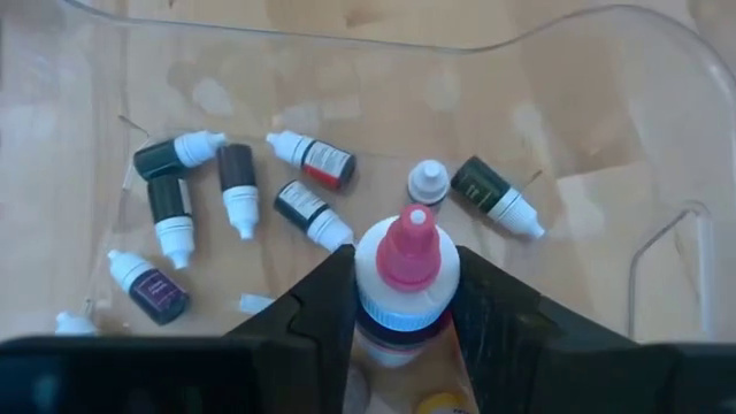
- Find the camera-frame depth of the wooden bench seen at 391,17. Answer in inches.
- 8.5 in.
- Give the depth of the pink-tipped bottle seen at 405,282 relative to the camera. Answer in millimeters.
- 88 mm.
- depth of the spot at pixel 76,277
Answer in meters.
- 0.199 m.
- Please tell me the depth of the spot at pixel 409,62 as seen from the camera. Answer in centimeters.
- 20.9 cm.
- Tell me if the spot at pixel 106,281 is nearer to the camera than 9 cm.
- No.
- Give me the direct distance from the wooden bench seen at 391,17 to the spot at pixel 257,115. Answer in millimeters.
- 96 mm.
